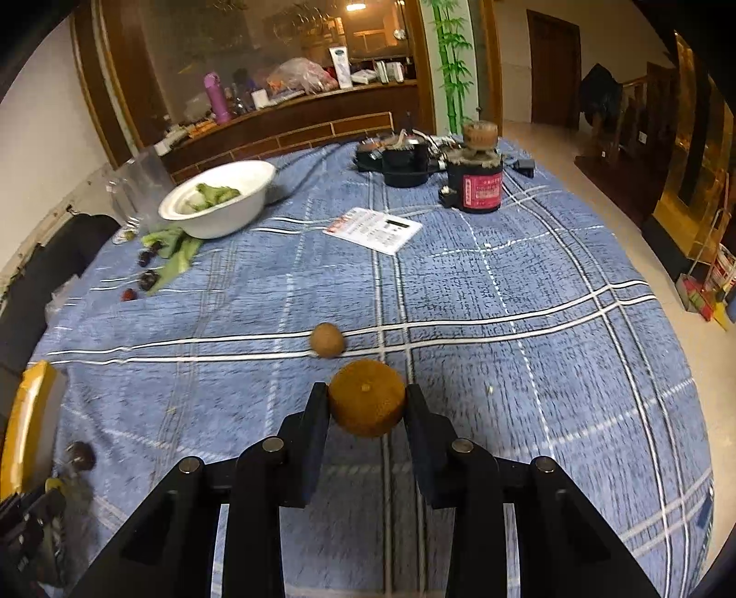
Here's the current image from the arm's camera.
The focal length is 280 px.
How wide does the smaller brown fruit at column 328, row 340 measure, in centimetres?
2.1 cm
The booklet and the smaller brown fruit at column 328, row 340: which one is nearer to the camera?
the smaller brown fruit
How far does the camera sit from the brown round fruit at column 366, row 398, in centimetres?
10.4 cm
What's the depth of the red-labelled jar in this frame, in centimetres?
22.7 cm
